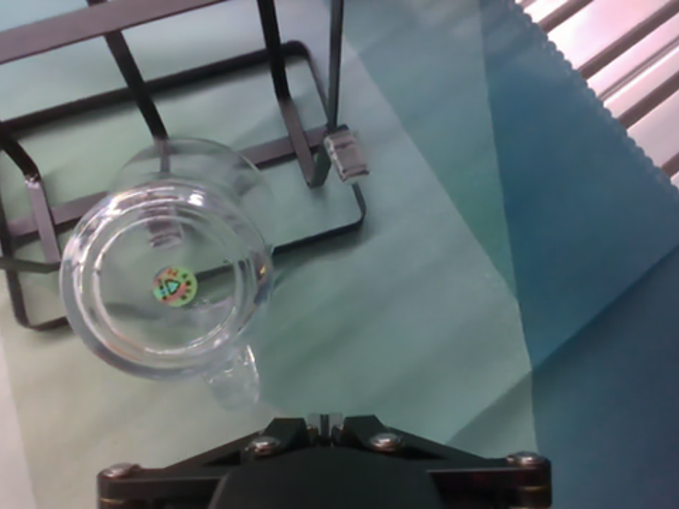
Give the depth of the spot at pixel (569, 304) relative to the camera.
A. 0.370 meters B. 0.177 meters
A
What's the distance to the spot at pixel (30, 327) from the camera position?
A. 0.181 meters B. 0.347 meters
B
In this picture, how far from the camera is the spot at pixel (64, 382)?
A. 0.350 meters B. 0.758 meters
A
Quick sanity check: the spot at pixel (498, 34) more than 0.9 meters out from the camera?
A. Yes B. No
B
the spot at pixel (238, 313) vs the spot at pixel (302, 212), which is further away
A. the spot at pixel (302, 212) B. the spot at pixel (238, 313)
A
